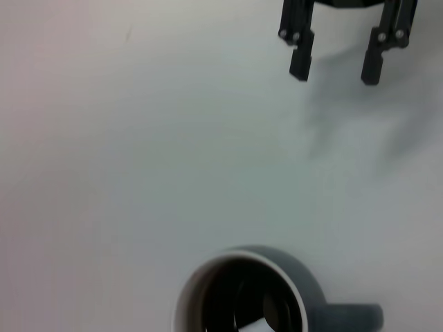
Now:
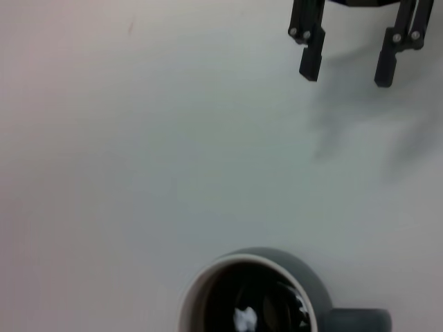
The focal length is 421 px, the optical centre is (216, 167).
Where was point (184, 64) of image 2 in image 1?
[179, 70]
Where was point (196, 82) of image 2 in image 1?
[192, 87]
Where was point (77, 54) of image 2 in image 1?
[76, 63]
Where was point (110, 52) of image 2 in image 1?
[108, 60]
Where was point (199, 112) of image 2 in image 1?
[195, 115]
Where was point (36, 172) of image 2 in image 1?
[39, 179]
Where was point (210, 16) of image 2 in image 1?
[204, 23]
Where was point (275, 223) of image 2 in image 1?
[271, 221]
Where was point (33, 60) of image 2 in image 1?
[34, 70]
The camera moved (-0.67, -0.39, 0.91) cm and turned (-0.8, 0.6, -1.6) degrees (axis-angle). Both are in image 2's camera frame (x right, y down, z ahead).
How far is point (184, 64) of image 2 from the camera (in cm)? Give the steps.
Match in image 1: (179, 70)
Lens distortion: small
With the camera's turn undone = (179, 70) rotated by (0.8, -0.6, 1.6) degrees = (177, 63)
Shift in x = 177 − 184 = -7 px, too small to triangulate
Depth ≈ 38.0 cm
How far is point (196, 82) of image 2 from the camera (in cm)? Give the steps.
Match in image 1: (192, 87)
Lens distortion: small
With the camera's turn undone = (192, 87) rotated by (0.8, -0.6, 1.6) degrees = (190, 80)
Shift in x = 190 − 196 = -6 px, too small to triangulate
Depth ≈ 37.2 cm
